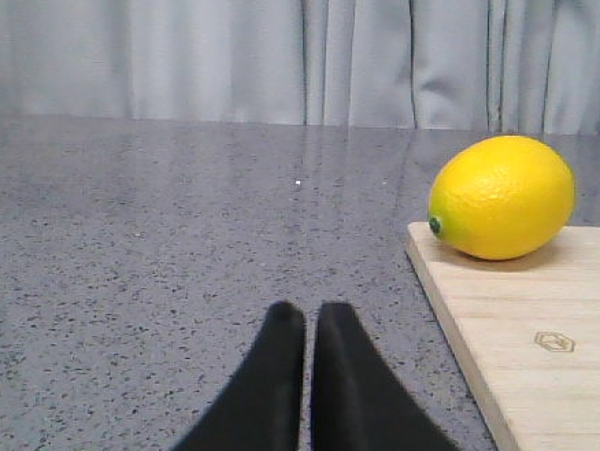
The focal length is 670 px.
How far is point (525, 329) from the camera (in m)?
0.307
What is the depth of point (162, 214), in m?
0.472
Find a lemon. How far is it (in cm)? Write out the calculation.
Position in the image: (504, 196)
Opposite edges: (429, 198), (574, 198)
Apparent size = 574 - 429 = 145 px
True size ≈ 7.8 cm
Distance = focal length · true size / apparent size = 670 · 7.8 / 145 = 36.0 cm
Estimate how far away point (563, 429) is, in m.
0.242
